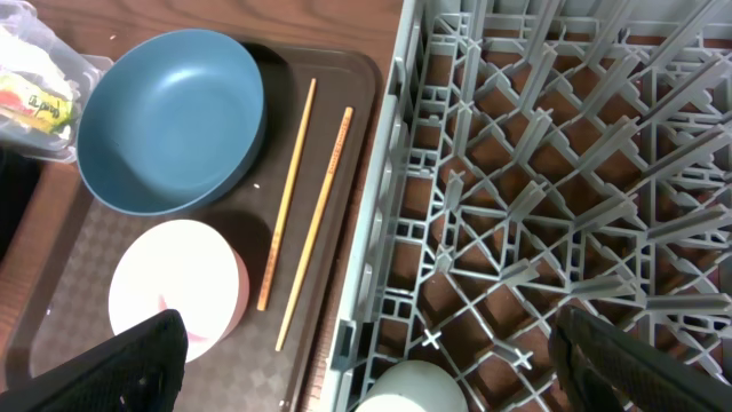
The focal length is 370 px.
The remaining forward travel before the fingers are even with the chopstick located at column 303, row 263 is 213 millimetres.
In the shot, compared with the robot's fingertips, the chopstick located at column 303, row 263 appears higher.
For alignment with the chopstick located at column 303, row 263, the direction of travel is left.
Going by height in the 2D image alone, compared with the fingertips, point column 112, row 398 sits lower.
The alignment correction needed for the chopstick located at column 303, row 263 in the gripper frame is 55 millimetres left and 119 millimetres down.
